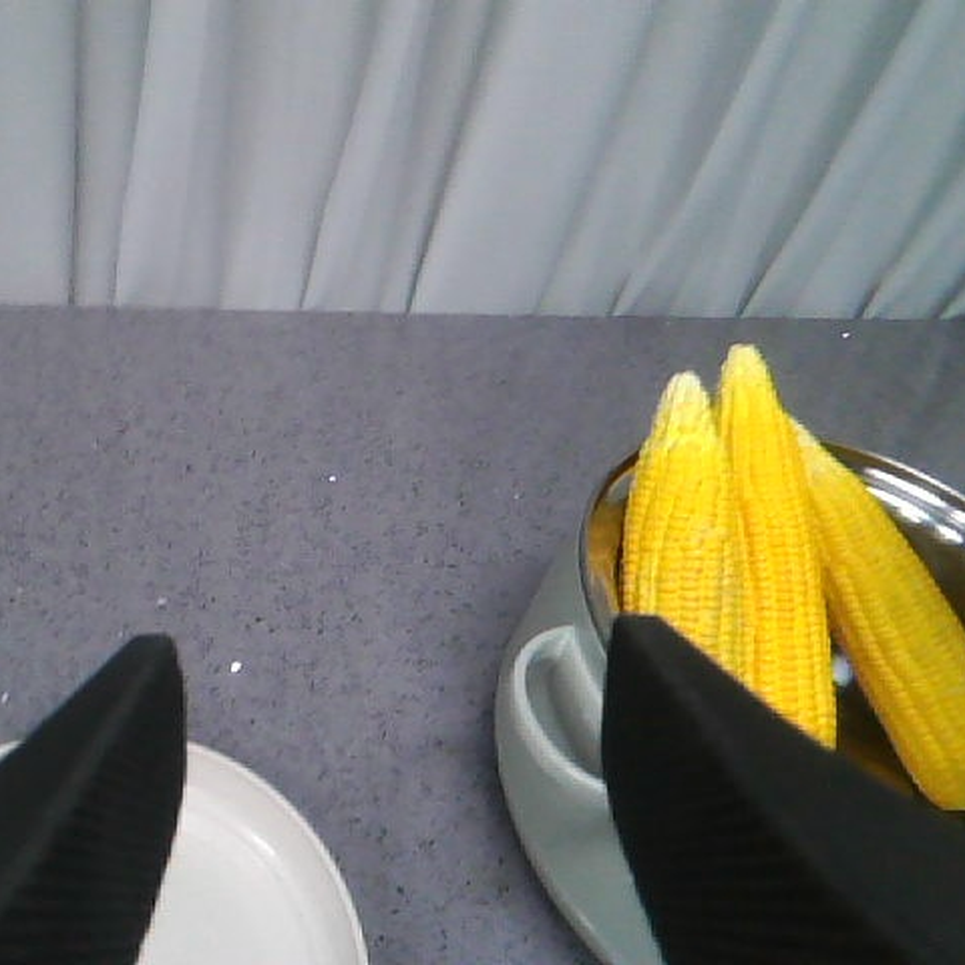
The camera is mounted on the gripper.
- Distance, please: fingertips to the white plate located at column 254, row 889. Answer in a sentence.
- From the fingertips, the distance to the white plate located at column 254, row 889 comes to 12.1in.
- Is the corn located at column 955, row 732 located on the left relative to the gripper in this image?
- No.
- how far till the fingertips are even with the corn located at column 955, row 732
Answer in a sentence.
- Ignoring sideways offset, the corn located at column 955, row 732 is ahead of the fingertips along the approach axis by 9.3in.
